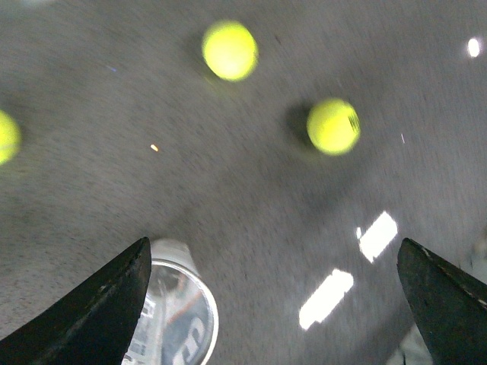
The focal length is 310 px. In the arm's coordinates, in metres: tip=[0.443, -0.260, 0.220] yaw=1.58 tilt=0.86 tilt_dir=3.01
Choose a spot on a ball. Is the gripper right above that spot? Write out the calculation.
Ball: at (230, 51)
Where the gripper would land: (206, 277)
Offset right in the image: about 0.009 m
Offset up in the image: about 0.279 m
Image right, in the arm's axes = (cos(yaw), sin(yaw)) = (cos(1.58), sin(1.58)) = (-0.009, 1.000)
Image up, in the arm's axes = (-sin(yaw), cos(yaw)) = (-1.000, -0.009)
Move = offset right * image right + offset up * image up = 0.009 * (-0.009, 1.000) + 0.279 * (-1.000, -0.009) = (-0.279, 0.006) m
New position = tip + move = (0.443, -0.260) + (-0.279, 0.006) = (0.164, -0.254) m
Length of the move = sqrt((-0.279)^2 + 0.006^2) = 0.279 m
Lined up (within 0.02 m)? 0.279 >= 0.02, so no
